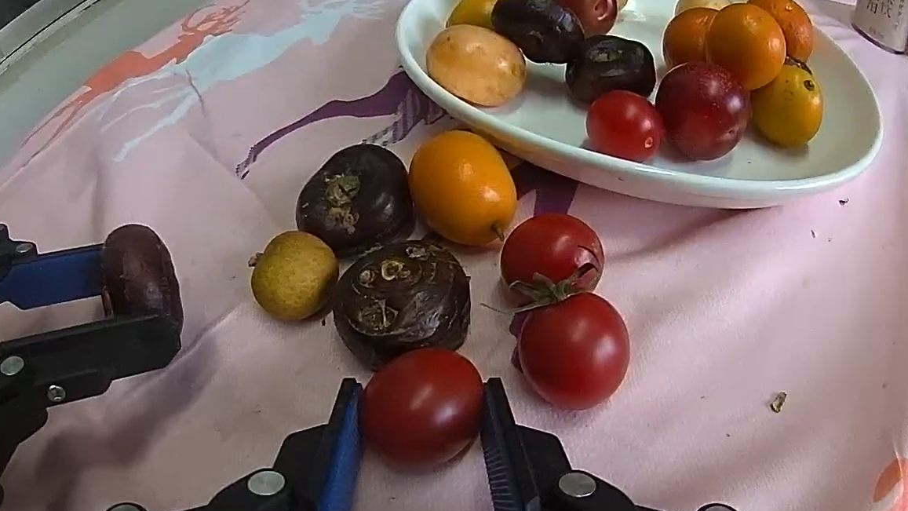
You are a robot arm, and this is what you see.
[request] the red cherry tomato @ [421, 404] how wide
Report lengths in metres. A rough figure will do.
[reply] 0.03 m
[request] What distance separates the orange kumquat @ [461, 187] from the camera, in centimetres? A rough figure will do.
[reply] 15 cm
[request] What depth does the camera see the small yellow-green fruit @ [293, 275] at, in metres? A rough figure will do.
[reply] 0.15 m
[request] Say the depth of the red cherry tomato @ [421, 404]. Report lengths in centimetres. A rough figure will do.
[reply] 11 cm
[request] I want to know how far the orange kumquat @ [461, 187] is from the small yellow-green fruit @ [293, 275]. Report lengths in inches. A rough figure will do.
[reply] 2 in
